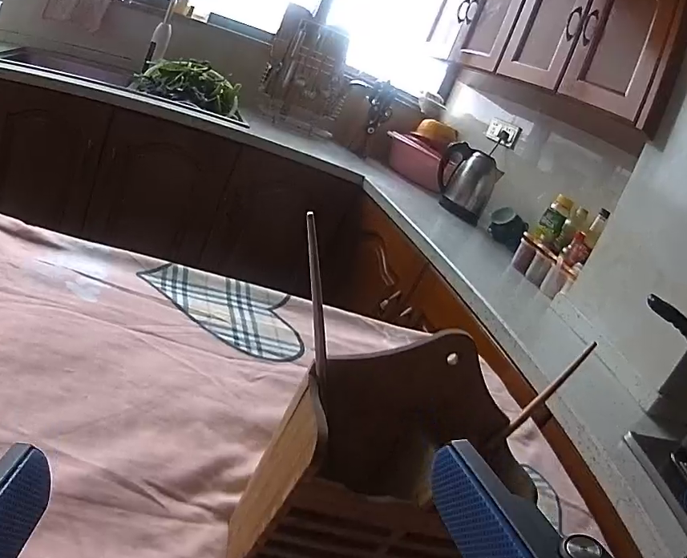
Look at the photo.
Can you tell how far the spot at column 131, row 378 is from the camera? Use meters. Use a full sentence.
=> The distance from the camera to the spot at column 131, row 378 is 0.370m.
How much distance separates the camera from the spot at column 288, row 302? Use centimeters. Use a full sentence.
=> From the lens, the spot at column 288, row 302 is about 61.6cm away.
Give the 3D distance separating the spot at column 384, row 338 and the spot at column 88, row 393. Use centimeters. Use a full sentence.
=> The estimated distance from the spot at column 88, row 393 to the spot at column 384, row 338 is 40.7cm.
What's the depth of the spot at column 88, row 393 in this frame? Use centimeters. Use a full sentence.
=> Seen from the camera, the spot at column 88, row 393 lies at a depth of 33.2cm.
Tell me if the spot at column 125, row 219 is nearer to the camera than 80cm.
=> no
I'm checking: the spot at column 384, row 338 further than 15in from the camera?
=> yes
